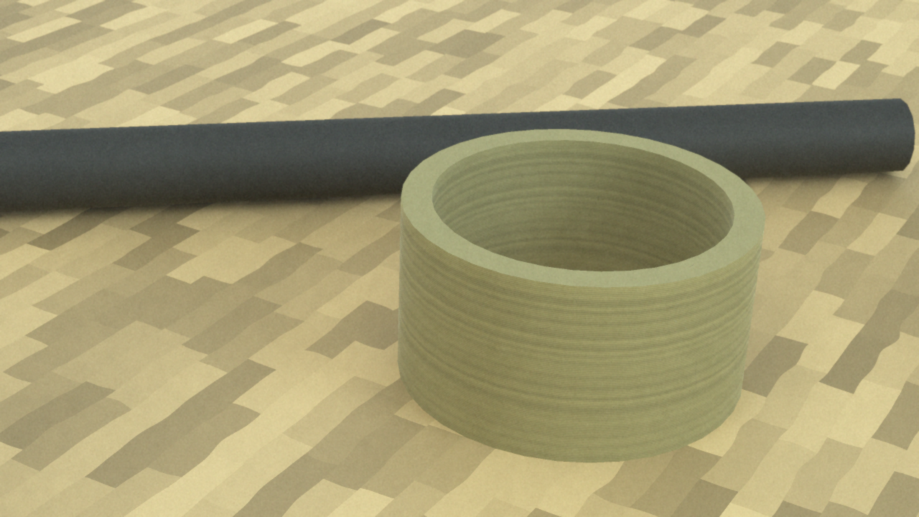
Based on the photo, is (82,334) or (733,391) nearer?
(733,391)

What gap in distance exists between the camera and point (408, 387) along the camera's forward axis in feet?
1.313

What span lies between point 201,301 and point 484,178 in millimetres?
87

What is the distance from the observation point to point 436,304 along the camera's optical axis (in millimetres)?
377

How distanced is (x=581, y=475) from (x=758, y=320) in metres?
0.095

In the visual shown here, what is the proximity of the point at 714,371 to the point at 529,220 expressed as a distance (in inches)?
3.19

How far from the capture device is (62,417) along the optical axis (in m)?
0.386

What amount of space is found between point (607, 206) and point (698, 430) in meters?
0.078

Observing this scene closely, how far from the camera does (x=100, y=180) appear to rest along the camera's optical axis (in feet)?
1.553

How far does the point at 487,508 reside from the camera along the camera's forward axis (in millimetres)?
359

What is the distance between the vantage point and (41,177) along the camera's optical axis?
1.542ft

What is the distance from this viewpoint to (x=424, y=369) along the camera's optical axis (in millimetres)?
389

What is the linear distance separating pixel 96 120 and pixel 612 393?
0.844ft

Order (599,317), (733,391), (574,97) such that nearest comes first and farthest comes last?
(599,317)
(733,391)
(574,97)

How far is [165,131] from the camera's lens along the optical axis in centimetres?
48.1

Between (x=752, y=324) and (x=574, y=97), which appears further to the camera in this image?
(x=574, y=97)

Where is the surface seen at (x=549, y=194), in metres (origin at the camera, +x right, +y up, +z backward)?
(0.025, 0.018, -0.436)

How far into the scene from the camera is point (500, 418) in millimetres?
376

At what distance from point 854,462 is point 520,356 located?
8.7 centimetres

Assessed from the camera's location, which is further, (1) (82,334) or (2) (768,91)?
(2) (768,91)

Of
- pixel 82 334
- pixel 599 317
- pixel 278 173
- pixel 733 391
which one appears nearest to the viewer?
pixel 599 317

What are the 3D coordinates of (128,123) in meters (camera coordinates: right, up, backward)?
(-0.116, 0.047, -0.550)

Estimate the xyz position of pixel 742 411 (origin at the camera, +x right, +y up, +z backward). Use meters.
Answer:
(0.072, -0.039, -0.399)
